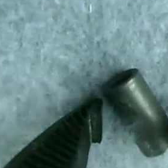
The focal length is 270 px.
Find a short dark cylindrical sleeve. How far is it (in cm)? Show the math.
Position in the image: (136, 108)
Edges: (115, 75), (166, 148)
Span in pixels = √((166 - 115)² + (148 - 75)²) = 89 px
True span ≈ 3.7 cm
Distance from the camera = focal length · true span / span in pixels = 270 · 3.7 / 89 = 11.2 cm
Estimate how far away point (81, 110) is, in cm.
10.8
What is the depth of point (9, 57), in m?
0.116
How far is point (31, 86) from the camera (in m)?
0.119
